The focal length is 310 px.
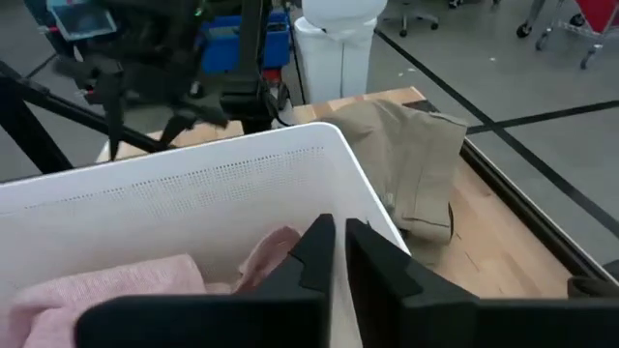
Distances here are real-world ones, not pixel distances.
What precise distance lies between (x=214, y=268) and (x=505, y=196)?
450 mm

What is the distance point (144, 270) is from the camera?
0.303m

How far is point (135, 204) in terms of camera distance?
0.311 m

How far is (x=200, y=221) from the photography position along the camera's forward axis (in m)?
0.340

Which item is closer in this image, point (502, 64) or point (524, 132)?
point (524, 132)

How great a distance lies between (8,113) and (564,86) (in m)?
3.007

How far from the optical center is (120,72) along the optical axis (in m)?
0.333

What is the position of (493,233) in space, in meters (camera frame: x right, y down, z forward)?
(0.269, 0.084, 0.457)

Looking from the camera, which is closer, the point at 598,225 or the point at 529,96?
the point at 598,225

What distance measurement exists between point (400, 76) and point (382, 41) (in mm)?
797

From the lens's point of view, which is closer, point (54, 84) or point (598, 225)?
point (598, 225)

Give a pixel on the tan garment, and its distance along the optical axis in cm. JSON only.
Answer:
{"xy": [420, 165], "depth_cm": 47.1}

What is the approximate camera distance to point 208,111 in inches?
15.26

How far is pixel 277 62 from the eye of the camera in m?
1.970

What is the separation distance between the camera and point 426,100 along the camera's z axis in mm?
721

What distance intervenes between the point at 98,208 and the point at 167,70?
16.1 centimetres

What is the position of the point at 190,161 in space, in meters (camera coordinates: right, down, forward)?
(-0.115, -0.014, 0.300)

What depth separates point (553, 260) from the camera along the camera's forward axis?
417mm
